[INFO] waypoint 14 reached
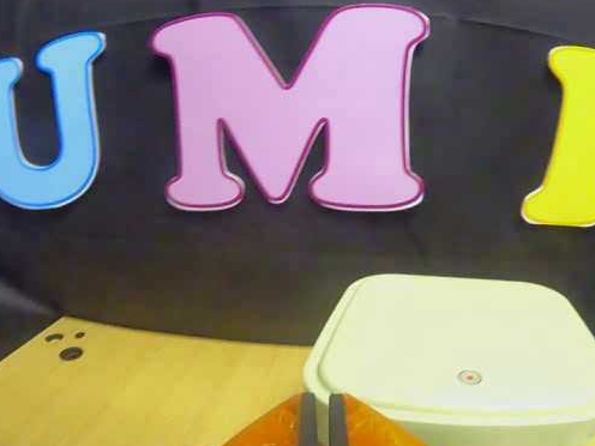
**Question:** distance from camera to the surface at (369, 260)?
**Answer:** 0.553 metres

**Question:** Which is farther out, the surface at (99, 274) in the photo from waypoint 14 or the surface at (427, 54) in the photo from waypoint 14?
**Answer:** the surface at (99, 274) in the photo from waypoint 14

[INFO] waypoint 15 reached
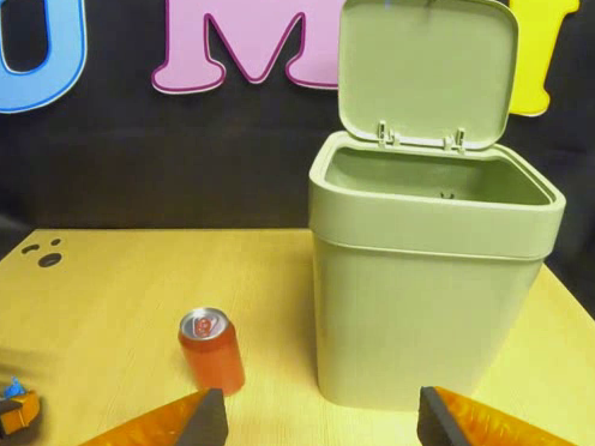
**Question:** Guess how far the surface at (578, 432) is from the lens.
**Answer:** 0.301 metres

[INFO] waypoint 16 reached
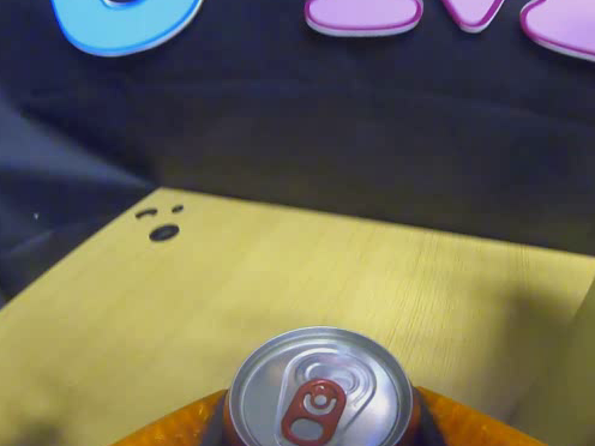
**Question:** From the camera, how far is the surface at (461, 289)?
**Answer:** 0.441 metres

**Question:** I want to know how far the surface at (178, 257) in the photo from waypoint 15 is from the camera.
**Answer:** 0.682 metres

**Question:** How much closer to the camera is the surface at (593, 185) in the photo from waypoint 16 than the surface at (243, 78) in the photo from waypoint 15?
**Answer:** 0.183 metres

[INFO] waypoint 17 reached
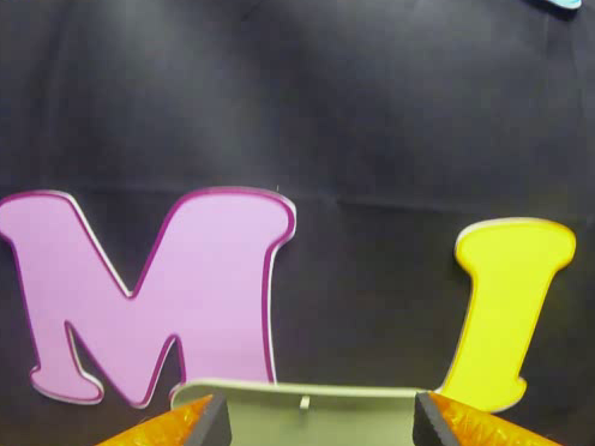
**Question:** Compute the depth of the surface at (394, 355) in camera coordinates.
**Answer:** 0.391 metres

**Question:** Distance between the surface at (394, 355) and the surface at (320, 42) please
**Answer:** 0.381 metres

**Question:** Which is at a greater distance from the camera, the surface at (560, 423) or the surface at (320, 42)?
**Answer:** the surface at (560, 423)

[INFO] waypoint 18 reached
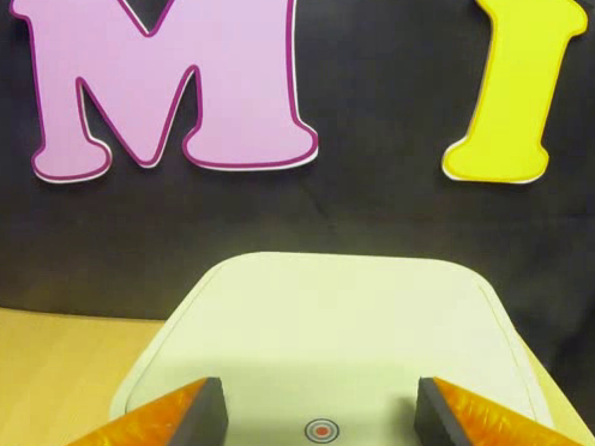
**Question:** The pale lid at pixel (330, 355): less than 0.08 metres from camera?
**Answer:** no

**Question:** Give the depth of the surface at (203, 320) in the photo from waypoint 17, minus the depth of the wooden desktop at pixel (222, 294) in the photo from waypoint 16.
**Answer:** -0.116 metres

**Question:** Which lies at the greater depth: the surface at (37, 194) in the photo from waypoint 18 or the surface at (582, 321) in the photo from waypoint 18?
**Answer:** the surface at (582, 321) in the photo from waypoint 18

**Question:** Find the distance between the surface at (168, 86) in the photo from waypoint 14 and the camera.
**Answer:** 0.464 metres

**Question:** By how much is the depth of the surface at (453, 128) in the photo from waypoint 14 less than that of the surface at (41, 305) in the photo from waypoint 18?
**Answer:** 0.130 metres

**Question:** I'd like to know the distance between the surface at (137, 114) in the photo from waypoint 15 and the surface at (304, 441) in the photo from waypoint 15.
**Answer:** 0.580 metres

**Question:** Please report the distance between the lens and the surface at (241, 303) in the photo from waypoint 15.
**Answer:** 0.566 metres

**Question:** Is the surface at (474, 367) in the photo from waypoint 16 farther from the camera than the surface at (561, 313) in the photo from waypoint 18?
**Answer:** no

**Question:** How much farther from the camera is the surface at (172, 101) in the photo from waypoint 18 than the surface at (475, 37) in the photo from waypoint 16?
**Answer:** 0.079 metres

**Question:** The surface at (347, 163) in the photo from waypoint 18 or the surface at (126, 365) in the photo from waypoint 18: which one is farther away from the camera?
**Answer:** the surface at (126, 365) in the photo from waypoint 18

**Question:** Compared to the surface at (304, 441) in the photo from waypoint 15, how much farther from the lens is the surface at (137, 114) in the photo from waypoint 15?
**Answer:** 0.228 metres

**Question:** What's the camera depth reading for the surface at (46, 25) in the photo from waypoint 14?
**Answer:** 0.419 metres

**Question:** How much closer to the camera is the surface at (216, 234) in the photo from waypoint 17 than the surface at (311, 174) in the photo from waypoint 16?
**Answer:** 0.179 metres

